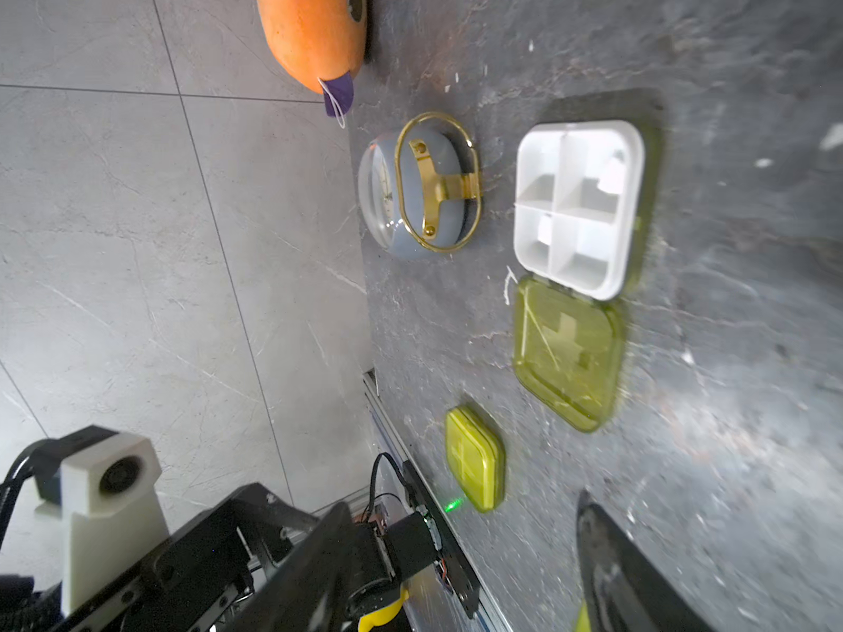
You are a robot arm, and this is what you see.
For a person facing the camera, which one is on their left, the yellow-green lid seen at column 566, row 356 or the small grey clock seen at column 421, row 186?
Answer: the yellow-green lid
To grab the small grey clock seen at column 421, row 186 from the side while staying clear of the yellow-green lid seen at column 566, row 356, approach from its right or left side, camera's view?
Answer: left
